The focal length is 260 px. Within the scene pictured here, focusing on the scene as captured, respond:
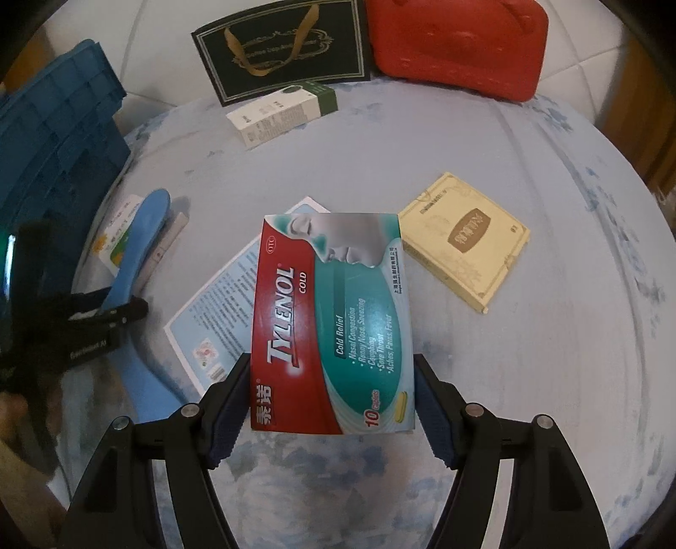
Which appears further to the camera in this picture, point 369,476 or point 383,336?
point 369,476

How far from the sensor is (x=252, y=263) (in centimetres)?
18.4

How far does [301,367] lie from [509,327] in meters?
0.155

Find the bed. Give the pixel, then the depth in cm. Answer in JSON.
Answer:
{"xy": [548, 338], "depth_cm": 15.0}

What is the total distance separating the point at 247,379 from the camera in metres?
0.095

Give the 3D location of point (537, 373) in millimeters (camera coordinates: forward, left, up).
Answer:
(141, -152, -66)

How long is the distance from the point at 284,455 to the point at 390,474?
7.0 centimetres

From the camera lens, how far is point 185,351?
0.525ft

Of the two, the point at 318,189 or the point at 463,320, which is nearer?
the point at 463,320

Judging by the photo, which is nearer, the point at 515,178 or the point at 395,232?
the point at 395,232

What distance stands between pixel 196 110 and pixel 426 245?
1.705 ft

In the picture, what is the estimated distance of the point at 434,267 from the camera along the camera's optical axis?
0.182m

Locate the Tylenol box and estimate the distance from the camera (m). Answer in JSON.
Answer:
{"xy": [334, 326], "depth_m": 0.106}

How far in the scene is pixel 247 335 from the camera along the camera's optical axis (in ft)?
0.531

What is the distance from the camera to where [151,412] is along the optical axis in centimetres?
15.8

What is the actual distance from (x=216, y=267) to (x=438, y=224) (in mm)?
191

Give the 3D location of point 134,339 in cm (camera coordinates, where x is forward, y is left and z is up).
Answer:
(19.5, 19.3, -5.3)

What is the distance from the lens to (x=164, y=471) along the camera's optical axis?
0.141 meters

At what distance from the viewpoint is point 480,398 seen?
0.143 meters
